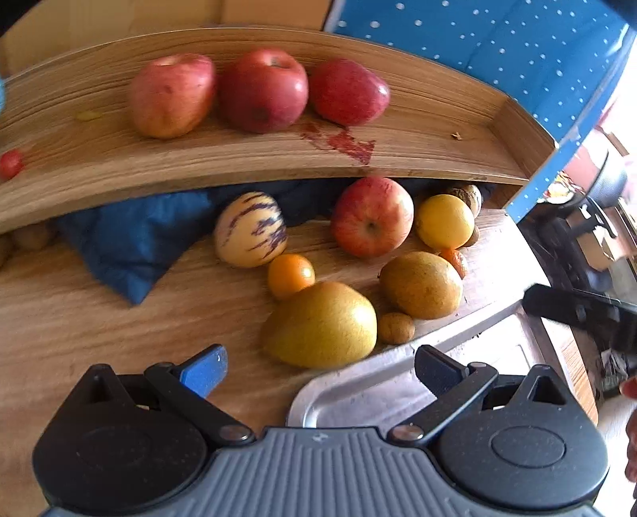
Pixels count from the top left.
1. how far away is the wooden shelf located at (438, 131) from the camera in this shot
around 28.7 cm
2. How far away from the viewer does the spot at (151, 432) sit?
around 5.4 cm
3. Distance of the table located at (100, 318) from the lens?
around 16.9 cm
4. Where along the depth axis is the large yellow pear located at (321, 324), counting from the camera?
around 16.9 cm
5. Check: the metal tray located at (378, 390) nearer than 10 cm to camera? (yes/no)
no
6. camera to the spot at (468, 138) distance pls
around 30.6 cm
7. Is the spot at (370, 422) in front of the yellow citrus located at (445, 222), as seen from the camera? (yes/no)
yes
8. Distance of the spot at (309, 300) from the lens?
around 17.3 cm
